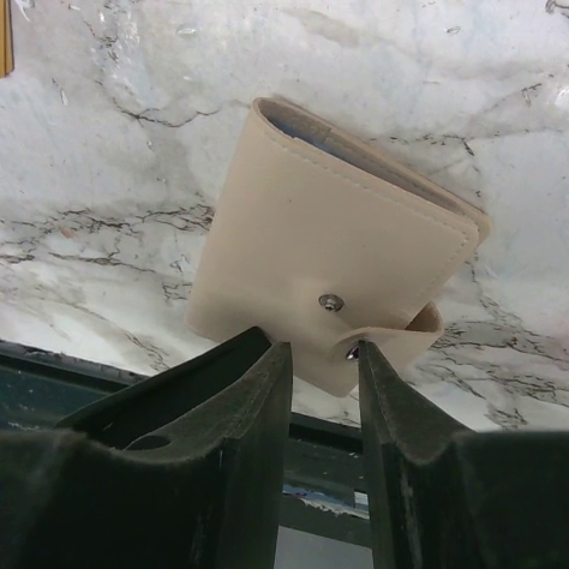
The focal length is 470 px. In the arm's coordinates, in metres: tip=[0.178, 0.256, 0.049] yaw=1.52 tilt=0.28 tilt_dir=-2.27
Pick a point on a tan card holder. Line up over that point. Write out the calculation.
Tan card holder: pixel (334, 245)
Going straight down, the gripper lands at: (339, 310)
Offset right in the picture ~ -0.001 m
Offset up in the picture ~ 0.028 m
Picture right, in the arm's axes = (cos(yaw), sin(yaw)) = (cos(1.52), sin(1.52)) = (0.051, 0.999)
Picture up, in the arm's axes = (-sin(yaw), cos(yaw)) = (-0.999, 0.051)
Move = offset right * picture right + offset up * picture up = -0.001 * (0.051, 0.999) + 0.028 * (-0.999, 0.051) = (-0.028, 0.000) m
New position = tip + move = (0.178, 0.256) + (-0.028, 0.000) = (0.150, 0.256) m
Distance to move = sqrt((-0.028)**2 + 0.000**2) = 0.028 m
Already lined up (within 0.02 m)? 0.028 >= 0.02, so no
